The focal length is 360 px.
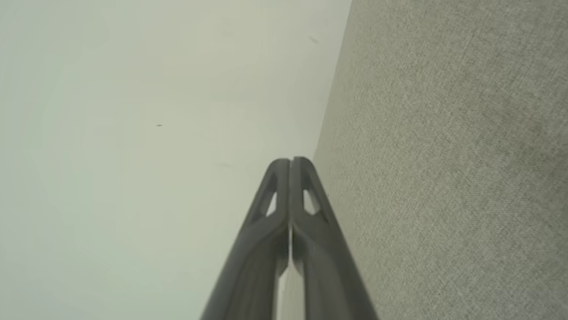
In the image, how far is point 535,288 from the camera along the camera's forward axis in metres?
0.142

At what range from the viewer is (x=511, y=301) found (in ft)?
0.503

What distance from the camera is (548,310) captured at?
135 millimetres

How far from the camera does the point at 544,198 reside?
141 mm
